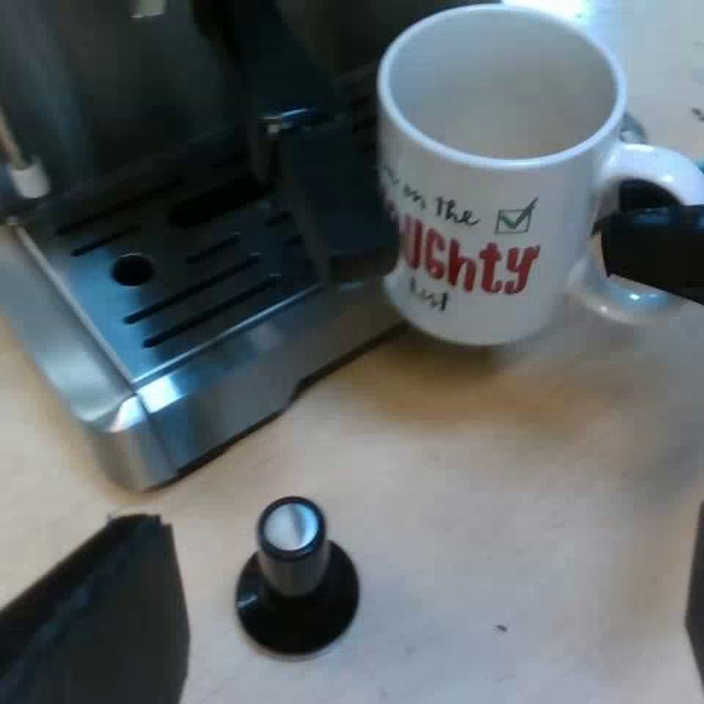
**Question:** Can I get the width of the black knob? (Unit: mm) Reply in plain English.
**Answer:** 47 mm, roughly.

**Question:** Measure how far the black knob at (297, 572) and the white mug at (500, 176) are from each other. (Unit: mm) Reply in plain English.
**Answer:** That's roughly 152 mm.

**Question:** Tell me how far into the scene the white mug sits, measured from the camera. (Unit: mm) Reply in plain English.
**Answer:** Its depth is about 277 mm.

